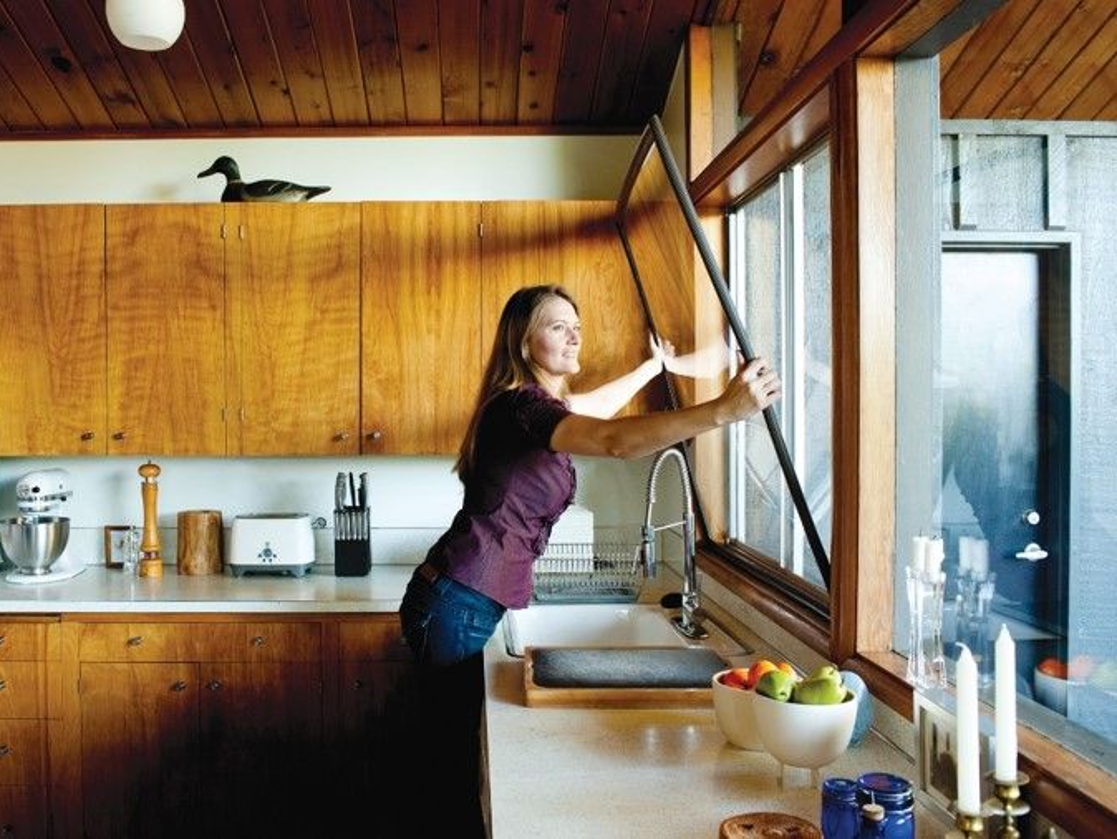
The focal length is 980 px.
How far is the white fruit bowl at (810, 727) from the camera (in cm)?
138.0
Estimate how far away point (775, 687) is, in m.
1.42
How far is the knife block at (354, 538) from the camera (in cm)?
337.9
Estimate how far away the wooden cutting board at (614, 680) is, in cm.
187.9
